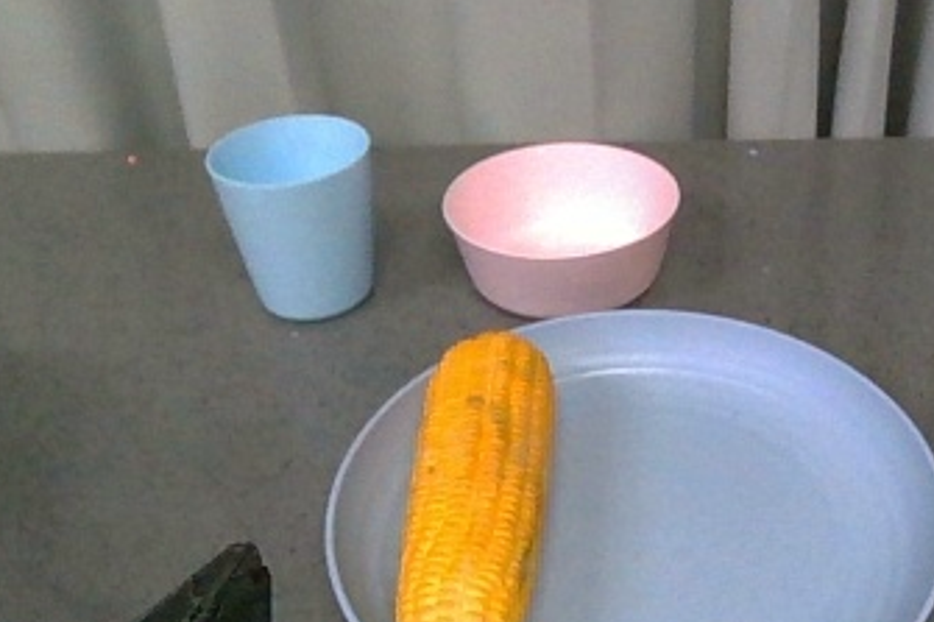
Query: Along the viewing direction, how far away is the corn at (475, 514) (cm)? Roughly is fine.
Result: roughly 37 centimeters
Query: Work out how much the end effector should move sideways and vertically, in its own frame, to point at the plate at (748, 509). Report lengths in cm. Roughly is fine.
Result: 4 centimeters right and 21 centimeters down
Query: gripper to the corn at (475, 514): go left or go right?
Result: left
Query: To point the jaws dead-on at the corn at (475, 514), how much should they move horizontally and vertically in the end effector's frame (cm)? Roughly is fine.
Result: 6 centimeters left and 17 centimeters down
